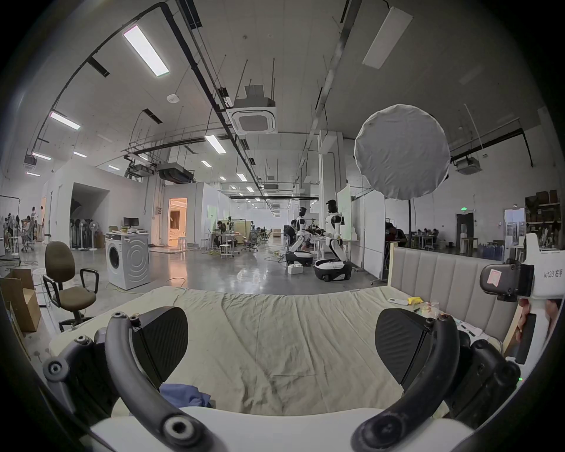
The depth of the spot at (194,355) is 46 centimeters.
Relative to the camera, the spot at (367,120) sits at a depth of 102 centimeters.
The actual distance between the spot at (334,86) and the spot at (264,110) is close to 285 centimeters.
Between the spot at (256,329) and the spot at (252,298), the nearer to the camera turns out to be the spot at (256,329).
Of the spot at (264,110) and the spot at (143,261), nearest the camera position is the spot at (143,261).
